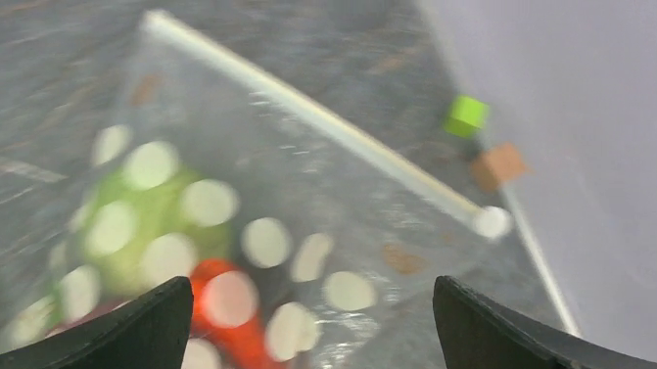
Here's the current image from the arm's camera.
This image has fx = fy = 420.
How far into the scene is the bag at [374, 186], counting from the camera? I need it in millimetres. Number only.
252
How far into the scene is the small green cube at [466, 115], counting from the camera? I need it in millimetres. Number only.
365
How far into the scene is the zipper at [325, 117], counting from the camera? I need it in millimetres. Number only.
269
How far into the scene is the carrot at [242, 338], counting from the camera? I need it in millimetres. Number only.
224
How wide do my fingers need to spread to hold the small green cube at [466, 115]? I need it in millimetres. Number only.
31
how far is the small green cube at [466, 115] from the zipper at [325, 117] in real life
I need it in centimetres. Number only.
16.0
